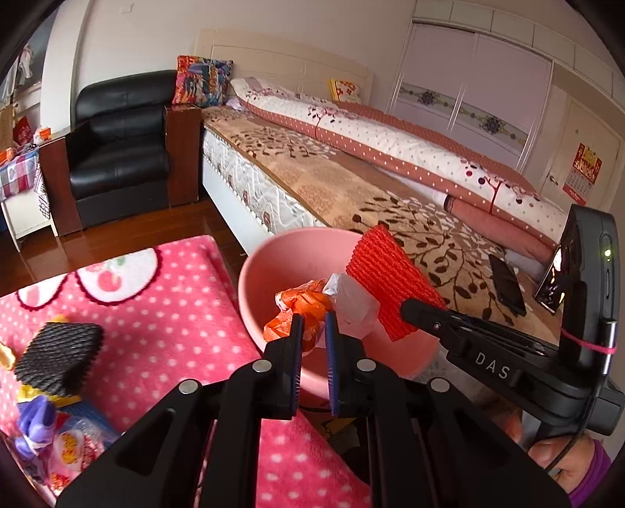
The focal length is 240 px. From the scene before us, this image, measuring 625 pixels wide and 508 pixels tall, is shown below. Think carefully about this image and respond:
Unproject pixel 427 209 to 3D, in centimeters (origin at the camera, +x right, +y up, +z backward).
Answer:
(25.8, 10.9, -49.3)

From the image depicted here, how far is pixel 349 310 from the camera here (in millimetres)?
140

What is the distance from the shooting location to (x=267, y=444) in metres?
0.136

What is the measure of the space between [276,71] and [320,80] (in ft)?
1.470

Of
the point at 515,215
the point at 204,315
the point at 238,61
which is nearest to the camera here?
the point at 204,315

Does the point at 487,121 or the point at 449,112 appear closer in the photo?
the point at 487,121

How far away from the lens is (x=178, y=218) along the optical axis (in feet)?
3.592

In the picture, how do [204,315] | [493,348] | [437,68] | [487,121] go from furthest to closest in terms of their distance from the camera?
1. [437,68]
2. [487,121]
3. [204,315]
4. [493,348]

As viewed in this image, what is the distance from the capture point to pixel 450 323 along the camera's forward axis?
122 millimetres

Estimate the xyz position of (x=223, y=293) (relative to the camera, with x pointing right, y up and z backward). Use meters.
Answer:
(-0.095, -0.038, -0.240)

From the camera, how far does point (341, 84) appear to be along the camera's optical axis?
1.745 metres

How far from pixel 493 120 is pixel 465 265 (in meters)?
2.378

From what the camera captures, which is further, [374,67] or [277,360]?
[374,67]

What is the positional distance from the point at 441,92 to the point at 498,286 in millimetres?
2676

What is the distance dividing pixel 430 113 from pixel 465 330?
2.887 meters

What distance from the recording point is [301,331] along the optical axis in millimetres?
99

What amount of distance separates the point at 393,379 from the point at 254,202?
27.52 inches

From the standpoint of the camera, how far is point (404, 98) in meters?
2.293

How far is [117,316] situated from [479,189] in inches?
25.28

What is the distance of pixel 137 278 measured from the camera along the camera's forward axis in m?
0.216

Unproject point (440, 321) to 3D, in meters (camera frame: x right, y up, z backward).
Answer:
(0.081, -0.041, -0.136)

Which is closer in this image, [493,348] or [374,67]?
[493,348]

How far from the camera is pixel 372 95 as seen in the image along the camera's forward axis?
2153 mm
